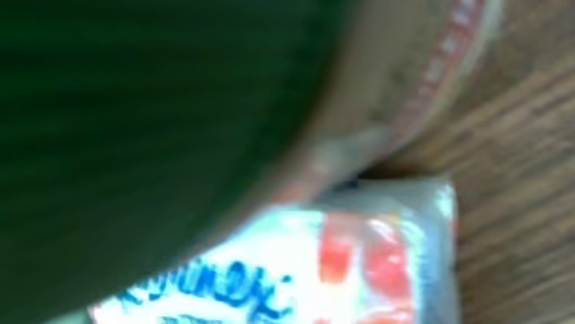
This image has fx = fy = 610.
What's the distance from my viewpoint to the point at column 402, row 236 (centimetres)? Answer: 7.4 cm
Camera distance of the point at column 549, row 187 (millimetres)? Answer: 86 mm
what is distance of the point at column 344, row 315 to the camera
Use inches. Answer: 3.0 in
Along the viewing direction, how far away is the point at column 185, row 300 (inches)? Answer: 3.3 in
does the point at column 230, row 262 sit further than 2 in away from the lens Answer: yes
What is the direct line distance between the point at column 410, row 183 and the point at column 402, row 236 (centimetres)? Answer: 1.6 cm
